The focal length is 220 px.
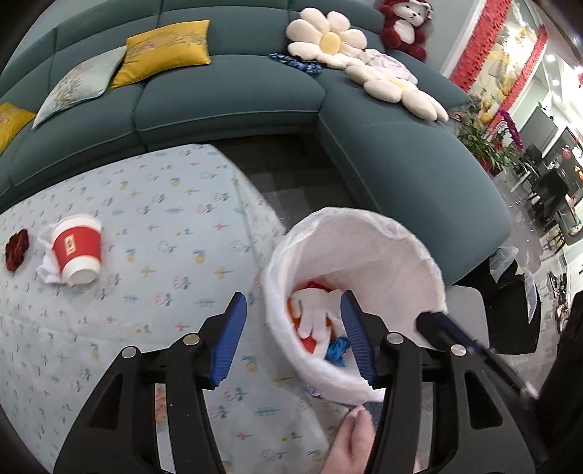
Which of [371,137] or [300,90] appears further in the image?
[300,90]

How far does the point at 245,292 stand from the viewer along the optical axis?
0.806 feet

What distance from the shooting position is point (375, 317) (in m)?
0.092

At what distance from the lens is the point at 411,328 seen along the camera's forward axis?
0.991 feet

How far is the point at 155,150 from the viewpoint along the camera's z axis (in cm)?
67.6

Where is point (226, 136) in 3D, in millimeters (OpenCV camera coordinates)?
(-251, -380, 767)

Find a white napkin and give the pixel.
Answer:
(47, 272)

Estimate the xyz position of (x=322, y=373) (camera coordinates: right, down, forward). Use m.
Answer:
(0.029, 0.130, 0.184)

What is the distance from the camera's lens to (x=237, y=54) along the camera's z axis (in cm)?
83.3

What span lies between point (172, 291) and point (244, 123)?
0.678 meters

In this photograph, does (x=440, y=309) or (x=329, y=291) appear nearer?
(x=440, y=309)

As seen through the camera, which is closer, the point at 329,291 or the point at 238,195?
the point at 238,195

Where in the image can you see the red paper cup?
[77, 250]

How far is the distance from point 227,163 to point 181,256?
18.0 centimetres

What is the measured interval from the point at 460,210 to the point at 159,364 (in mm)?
684

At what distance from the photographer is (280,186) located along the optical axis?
3.128 feet

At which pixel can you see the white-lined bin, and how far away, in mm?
[418, 255], 307 mm

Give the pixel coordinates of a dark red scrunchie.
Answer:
[16,250]

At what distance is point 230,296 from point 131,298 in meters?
0.125

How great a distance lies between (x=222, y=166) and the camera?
13.48 inches

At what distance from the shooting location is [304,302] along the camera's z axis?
41.5 centimetres
